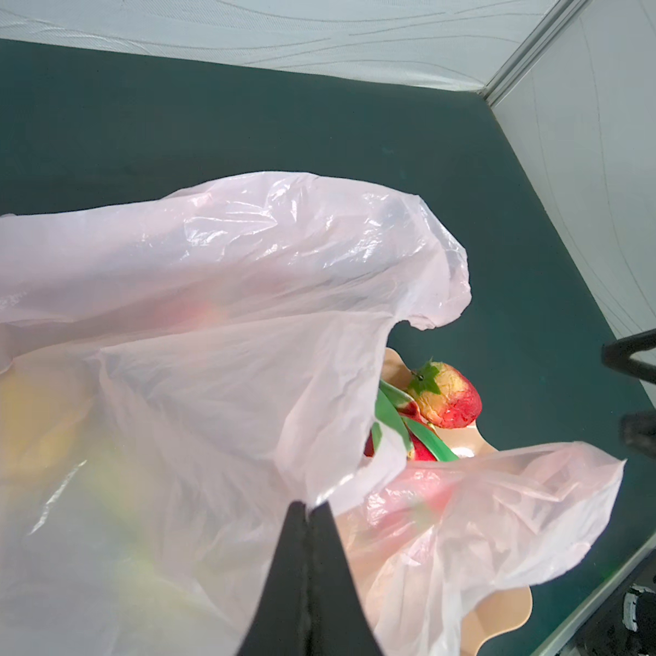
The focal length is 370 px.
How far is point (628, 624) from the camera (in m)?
0.40
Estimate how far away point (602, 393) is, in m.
0.54
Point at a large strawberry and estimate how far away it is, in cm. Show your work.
Position in the image: (444, 394)
Opposite edges: (420, 412), (468, 380)
Size in pixels = sqrt((468 - 420)^2 + (412 - 380)^2) = 58 px
Actual size: about 5.3 cm
Depth = focal length * actual size / size in pixels = 370 * 5.3 / 58 = 33.8 cm
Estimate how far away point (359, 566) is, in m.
0.23
